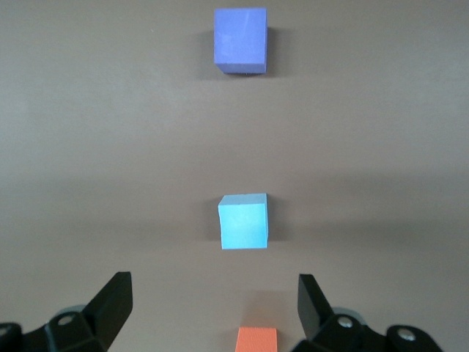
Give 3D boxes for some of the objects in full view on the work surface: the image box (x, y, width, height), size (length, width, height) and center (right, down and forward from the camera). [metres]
- light blue cube: [214, 8, 53, 66], [0.067, 0.060, 0.059], [0.010, -0.164, 0.356] m
- light blue cube: [218, 194, 50, 55], [0.063, 0.061, 0.062], [0.015, 0.058, 0.392] m

